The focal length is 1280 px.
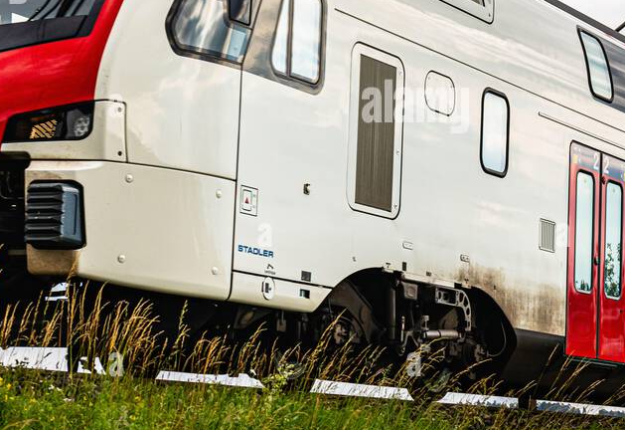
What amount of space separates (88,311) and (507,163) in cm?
416

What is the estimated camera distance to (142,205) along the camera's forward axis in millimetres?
7559

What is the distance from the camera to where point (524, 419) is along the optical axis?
9.96 meters

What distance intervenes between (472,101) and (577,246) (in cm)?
211

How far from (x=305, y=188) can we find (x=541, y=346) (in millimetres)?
3311

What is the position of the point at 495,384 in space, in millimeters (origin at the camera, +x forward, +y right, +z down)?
(10562, 1513, 1402)

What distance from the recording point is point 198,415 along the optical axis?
6.73 m

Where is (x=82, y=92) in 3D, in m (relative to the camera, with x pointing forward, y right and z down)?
(7.60, -1.34, -0.72)

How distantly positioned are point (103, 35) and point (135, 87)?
0.36 m

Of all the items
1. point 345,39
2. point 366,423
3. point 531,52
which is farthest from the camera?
point 531,52

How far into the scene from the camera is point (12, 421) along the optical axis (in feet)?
20.7

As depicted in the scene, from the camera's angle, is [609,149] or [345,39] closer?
[345,39]

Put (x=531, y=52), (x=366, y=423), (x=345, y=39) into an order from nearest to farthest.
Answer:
(x=366, y=423) → (x=345, y=39) → (x=531, y=52)

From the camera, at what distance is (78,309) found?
757 cm

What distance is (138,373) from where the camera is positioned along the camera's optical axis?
7711mm

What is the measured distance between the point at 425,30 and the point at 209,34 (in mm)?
2317

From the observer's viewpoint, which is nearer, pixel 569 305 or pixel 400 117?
pixel 400 117

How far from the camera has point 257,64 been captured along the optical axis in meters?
8.13

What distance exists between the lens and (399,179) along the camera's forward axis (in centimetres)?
926

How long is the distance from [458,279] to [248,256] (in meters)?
2.39

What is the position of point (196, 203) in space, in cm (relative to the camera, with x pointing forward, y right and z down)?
(769, -69, -7)

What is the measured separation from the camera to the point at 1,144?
25.6 feet

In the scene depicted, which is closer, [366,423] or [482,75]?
[366,423]
